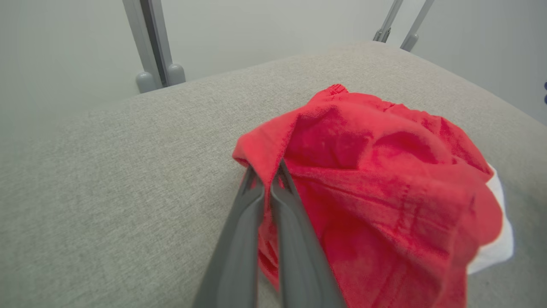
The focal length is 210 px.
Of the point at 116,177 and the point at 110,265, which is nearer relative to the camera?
the point at 110,265

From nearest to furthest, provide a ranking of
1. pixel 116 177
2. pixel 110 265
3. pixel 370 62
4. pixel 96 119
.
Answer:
pixel 110 265 < pixel 116 177 < pixel 96 119 < pixel 370 62

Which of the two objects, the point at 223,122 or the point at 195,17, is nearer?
the point at 223,122

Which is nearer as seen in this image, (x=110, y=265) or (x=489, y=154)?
(x=110, y=265)

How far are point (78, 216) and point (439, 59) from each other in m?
1.238

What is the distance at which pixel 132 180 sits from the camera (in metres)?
0.162

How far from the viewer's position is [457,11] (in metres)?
0.784

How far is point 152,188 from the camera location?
159 millimetres

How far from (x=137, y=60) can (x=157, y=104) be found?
315mm

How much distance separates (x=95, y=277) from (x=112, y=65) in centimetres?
46.4

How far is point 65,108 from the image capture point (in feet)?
1.380

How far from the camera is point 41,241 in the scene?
126mm

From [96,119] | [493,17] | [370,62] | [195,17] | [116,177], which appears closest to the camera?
[116,177]

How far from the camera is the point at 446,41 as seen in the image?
0.852 m

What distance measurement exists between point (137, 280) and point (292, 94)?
234mm

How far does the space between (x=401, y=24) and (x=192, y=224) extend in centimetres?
122.8

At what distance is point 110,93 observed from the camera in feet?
1.512

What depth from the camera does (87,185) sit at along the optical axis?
0.512 feet

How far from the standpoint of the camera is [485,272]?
0.148 meters

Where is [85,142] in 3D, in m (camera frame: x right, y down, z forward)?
(-0.171, -0.005, 0.186)

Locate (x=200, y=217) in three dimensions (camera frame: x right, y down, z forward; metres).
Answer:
(-0.051, 0.050, 0.149)

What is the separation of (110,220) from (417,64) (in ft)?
1.678

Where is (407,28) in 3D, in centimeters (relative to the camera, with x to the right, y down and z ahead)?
(63.0, -55.4, 94.7)
